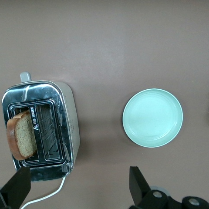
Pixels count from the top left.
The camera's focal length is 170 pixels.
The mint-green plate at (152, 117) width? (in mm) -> 200 millimetres.
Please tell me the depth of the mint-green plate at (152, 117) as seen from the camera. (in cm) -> 57.0 centimetres.
